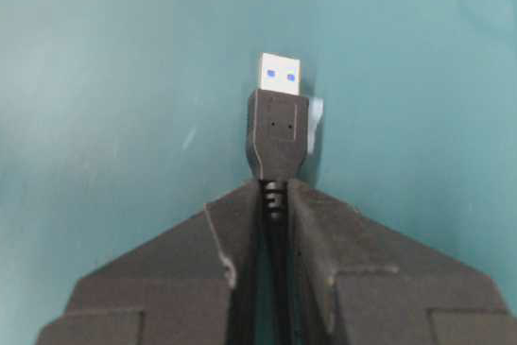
Q1. What would you say the width of the plug at pixel (x=277, y=126) is in centimetres?
A1. ~1.6 centimetres

